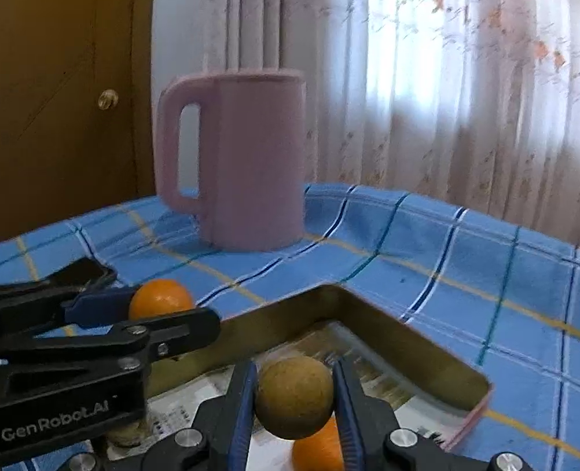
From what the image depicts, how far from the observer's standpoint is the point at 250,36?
0.866 m

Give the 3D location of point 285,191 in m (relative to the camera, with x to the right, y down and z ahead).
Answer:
(-0.006, -0.053, 0.420)

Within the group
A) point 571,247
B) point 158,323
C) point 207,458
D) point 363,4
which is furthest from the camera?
point 363,4

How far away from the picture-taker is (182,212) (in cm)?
41.1

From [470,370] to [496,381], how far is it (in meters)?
0.074

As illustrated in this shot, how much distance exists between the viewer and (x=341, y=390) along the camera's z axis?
95 mm

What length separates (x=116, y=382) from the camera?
0.269 feet

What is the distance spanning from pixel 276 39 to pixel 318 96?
217mm

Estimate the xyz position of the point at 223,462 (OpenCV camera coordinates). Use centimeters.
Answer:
(-1.5, 5.0, 6.7)

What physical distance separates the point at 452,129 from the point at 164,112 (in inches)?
46.14

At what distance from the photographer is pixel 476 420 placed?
0.492ft

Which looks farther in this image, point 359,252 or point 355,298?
point 359,252

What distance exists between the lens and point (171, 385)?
8.34 inches

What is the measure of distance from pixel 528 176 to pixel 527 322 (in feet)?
4.786

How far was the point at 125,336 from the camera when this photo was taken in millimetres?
110

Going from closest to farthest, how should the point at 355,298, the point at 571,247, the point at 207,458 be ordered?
the point at 207,458, the point at 355,298, the point at 571,247

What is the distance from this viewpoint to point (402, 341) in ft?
0.732

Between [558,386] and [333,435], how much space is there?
20.6 cm

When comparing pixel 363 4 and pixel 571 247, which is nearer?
pixel 571 247

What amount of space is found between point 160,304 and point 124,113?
992 millimetres

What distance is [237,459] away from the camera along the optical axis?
0.071m

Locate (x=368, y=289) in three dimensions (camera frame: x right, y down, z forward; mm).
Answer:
(79, 53, 348)

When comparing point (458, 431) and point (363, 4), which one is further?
point (363, 4)
